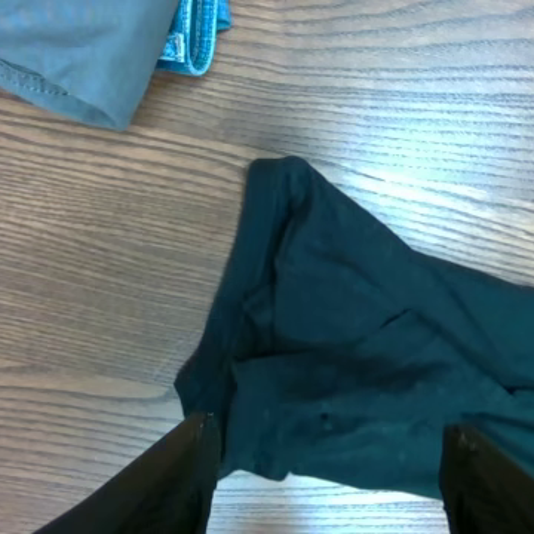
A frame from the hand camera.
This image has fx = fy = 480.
Input: Determine how far the end effector tips are from the cloth at (373, 346). Use inches.
Output: 8.5
